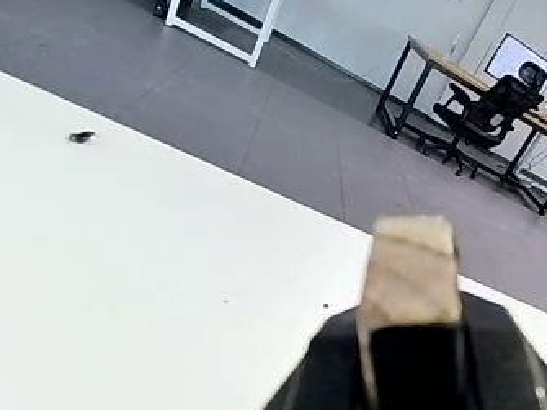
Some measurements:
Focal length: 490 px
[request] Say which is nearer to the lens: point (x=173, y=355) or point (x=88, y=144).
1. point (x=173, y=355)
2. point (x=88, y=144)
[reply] 1
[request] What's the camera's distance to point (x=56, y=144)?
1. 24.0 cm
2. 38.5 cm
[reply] 2
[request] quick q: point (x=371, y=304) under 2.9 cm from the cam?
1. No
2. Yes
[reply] 1
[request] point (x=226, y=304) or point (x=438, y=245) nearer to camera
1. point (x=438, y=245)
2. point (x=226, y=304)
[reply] 1
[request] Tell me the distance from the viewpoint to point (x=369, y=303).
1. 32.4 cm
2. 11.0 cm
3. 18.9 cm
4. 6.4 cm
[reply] 4
